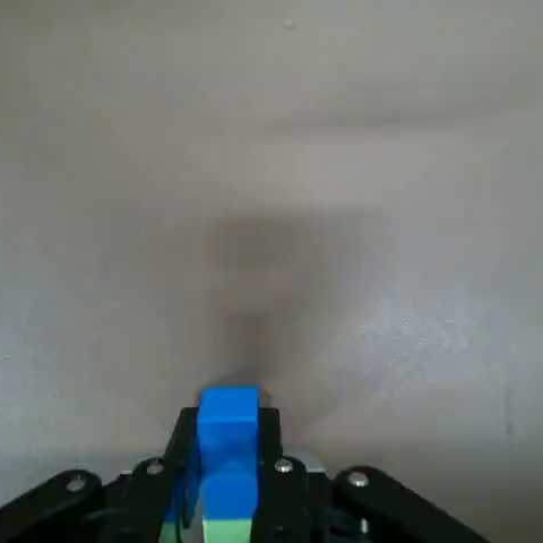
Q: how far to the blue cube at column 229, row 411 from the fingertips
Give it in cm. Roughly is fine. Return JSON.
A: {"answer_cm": 2}
